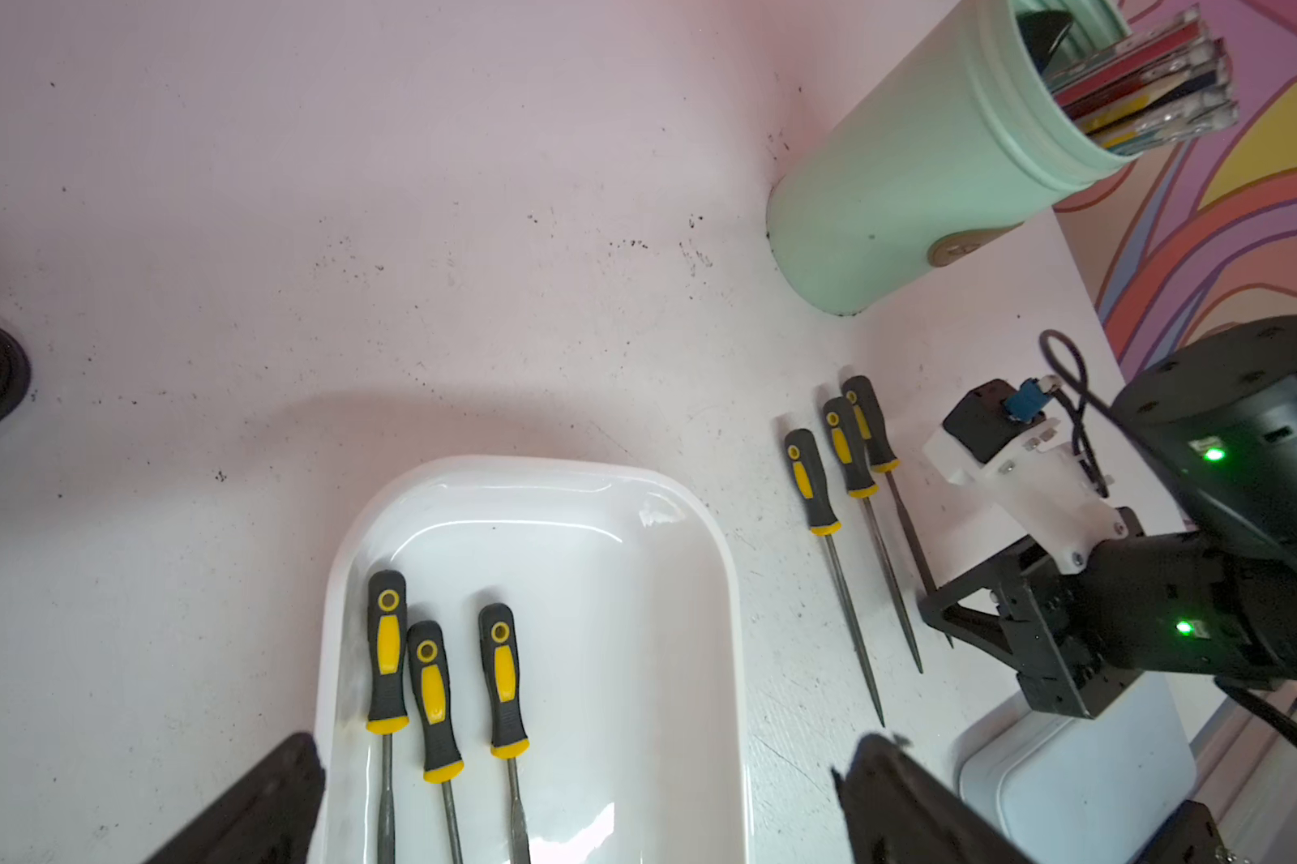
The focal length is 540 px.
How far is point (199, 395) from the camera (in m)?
0.237
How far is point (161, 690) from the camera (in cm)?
21.3
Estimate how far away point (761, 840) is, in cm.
28.9
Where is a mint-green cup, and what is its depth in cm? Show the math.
Position in the image: (960, 150)
Endpoints: (904, 58), (1001, 232)
Apparent span = √((1001 − 904)² + (232 − 58)²) = 199 px
Actual span ≈ 9.8 cm
Depth = focal length × actual span / apparent span = 540 × 9.8 / 199 = 26.6 cm
